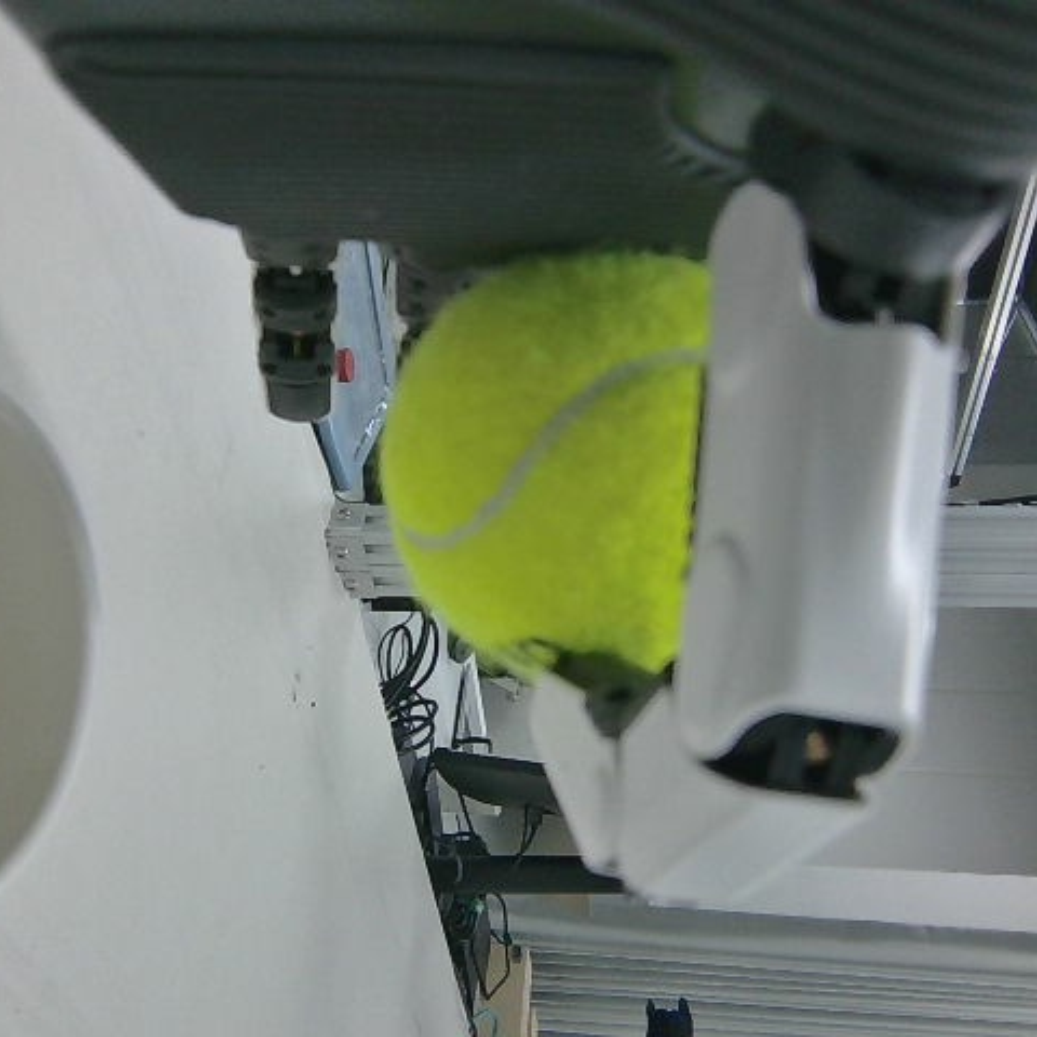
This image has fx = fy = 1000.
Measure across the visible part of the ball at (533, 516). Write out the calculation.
Physical span ≈ 4.2 cm
Opposite edges: (519, 675), (556, 258)
Span in the image = sqrt((556 - 519)^2 + (675 - 258)^2) = 419 px
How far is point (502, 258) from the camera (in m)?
0.097
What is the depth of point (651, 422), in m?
0.097
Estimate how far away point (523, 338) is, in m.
0.096
